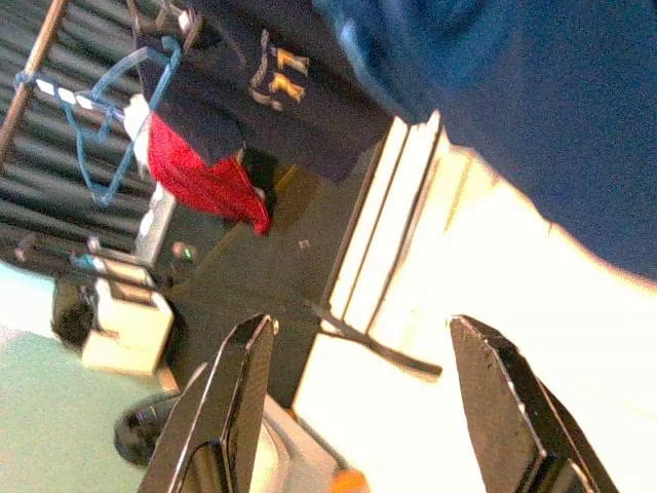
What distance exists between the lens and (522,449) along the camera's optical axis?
74 millimetres

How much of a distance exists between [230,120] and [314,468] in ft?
2.40

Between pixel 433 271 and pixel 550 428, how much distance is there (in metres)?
0.98

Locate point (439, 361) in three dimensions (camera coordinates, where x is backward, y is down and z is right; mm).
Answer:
(-935, 260, 245)

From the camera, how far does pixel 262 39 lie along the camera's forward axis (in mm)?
625

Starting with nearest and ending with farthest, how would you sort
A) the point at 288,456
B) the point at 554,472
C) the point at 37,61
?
the point at 554,472, the point at 37,61, the point at 288,456

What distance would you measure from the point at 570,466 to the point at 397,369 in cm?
99.9

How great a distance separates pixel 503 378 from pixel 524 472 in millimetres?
17

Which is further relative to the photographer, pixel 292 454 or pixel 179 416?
pixel 292 454

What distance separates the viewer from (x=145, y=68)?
647 mm

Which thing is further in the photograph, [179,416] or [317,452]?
[317,452]

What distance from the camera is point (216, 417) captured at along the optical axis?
7.2 centimetres

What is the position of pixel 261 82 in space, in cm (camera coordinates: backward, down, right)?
(-67.1, -26.2, -11.2)

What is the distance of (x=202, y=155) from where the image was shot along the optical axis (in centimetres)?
74.2

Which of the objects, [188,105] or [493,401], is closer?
[493,401]

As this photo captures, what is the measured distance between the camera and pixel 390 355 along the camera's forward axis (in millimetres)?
1043

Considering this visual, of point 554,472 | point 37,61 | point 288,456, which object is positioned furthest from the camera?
point 288,456

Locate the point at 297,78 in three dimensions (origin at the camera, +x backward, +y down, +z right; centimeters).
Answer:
(-67.9, -27.2, -5.5)

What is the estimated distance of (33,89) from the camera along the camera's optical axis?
1.949 ft

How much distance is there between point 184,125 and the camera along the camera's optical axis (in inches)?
27.78

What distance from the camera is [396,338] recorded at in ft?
3.47

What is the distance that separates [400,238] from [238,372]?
1081 millimetres
